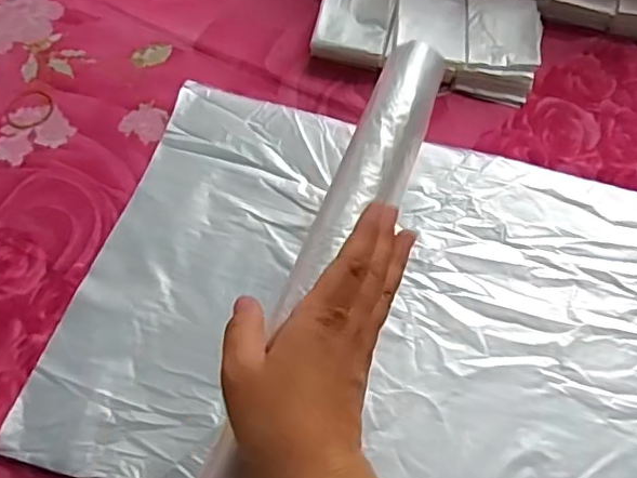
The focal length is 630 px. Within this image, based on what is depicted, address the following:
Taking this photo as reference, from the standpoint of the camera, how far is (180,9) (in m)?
0.593

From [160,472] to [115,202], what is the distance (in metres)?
0.206

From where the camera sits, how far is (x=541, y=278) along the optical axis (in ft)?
1.499

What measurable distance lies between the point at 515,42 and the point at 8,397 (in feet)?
1.554

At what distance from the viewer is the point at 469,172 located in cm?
49.8

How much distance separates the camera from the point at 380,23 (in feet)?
1.807

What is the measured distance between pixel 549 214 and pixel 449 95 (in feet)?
0.454

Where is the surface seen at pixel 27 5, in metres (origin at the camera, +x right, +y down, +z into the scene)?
(-0.264, -0.215, 0.608)

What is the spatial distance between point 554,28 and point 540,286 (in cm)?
25.6

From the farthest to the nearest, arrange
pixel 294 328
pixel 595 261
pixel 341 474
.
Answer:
pixel 595 261, pixel 294 328, pixel 341 474

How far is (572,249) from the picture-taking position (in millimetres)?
466

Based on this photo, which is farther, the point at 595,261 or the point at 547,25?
the point at 547,25

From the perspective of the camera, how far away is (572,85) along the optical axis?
53.6 cm

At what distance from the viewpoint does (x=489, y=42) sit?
0.534 metres

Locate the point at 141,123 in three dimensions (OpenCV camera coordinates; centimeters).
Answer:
(-14.5, -9.7, 54.4)

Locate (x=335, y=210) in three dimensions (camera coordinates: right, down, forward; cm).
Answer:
(1.2, -1.8, 38.2)

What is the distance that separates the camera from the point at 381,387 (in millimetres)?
431

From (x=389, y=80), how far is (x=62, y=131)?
0.940ft

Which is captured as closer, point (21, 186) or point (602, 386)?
point (602, 386)

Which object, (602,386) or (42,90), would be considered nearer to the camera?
(602,386)

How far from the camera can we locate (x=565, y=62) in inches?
21.43

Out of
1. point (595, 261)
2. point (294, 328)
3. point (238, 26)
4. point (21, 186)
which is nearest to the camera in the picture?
point (294, 328)

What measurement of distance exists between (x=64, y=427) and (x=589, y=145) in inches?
17.47
